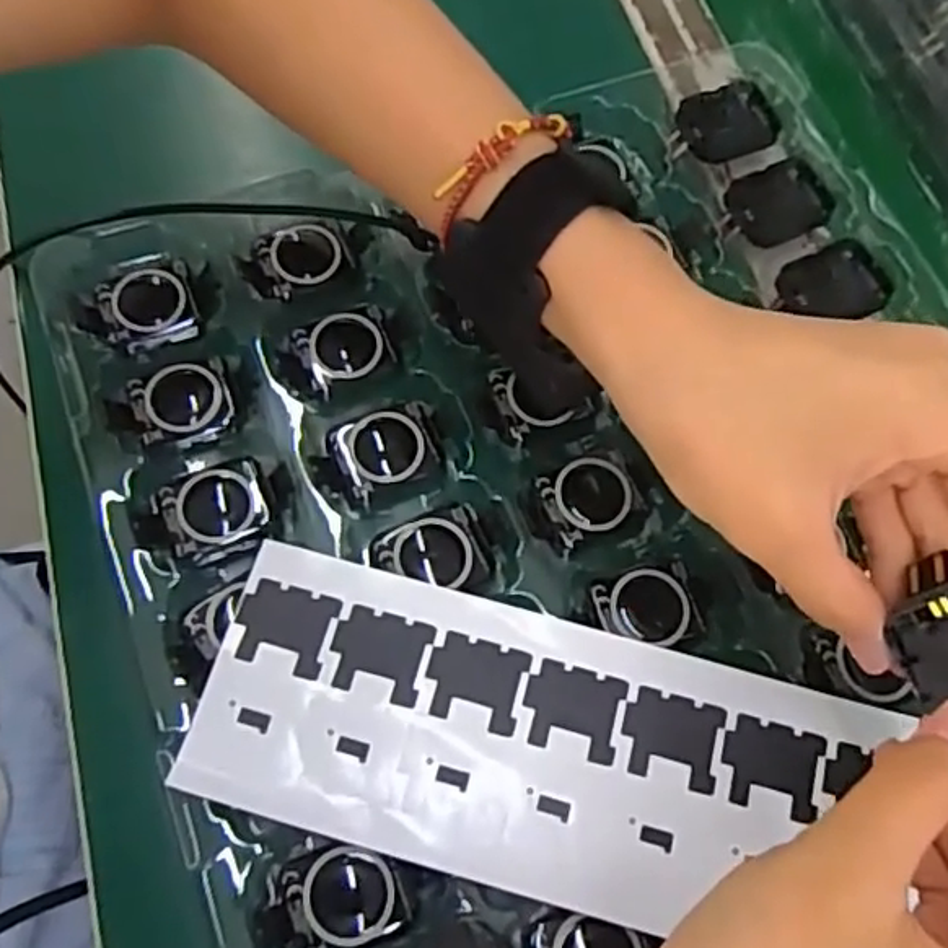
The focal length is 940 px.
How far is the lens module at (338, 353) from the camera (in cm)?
36.8
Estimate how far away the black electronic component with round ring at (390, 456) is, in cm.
35.4
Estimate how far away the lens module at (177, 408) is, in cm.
35.6
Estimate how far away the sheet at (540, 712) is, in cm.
30.0
